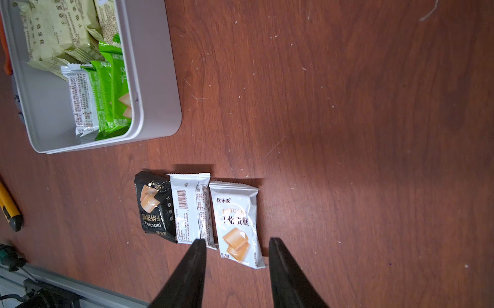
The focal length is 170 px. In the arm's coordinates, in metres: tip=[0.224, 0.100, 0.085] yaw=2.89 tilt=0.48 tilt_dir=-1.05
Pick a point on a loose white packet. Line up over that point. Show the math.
Loose white packet: pixel (236, 221)
Where the gripper would land: (269, 197)
Offset right in the picture: about -0.029 m
Offset up in the picture: about -0.021 m
Picture right, in the arm's axes = (cos(yaw), sin(yaw)) = (cos(2.89), sin(2.89)) = (-0.969, 0.249)
Picture up, in the arm's axes = (-sin(yaw), cos(yaw)) = (-0.249, -0.969)
Move = offset right * picture right + offset up * picture up = -0.029 * (-0.969, 0.249) + (-0.021) * (-0.249, -0.969) = (0.033, 0.013) m
New position = tip + move = (0.224, 0.100) + (0.033, 0.013) = (0.257, 0.113) m
Distance to move = sqrt(0.033^2 + 0.013^2) = 0.035 m
Lined up before moving (within 0.02 m)? 0.035 >= 0.02, so no
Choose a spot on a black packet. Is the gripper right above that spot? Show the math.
Black packet: pixel (156, 204)
Where the gripper would land: (269, 197)
Offset right in the picture: about -0.126 m
Offset up in the picture: about -0.018 m
Picture right, in the arm's axes = (cos(yaw), sin(yaw)) = (cos(2.89), sin(2.89)) = (-0.969, 0.249)
Picture up, in the arm's axes = (-sin(yaw), cos(yaw)) = (-0.249, -0.969)
Move = offset right * picture right + offset up * picture up = -0.126 * (-0.969, 0.249) + (-0.018) * (-0.249, -0.969) = (0.127, -0.014) m
New position = tip + move = (0.224, 0.100) + (0.127, -0.014) = (0.351, 0.086) m
Distance to move = sqrt(0.127^2 + (-0.014)^2) = 0.128 m
Lined up (within 0.02 m)? 0.128 >= 0.02, so no
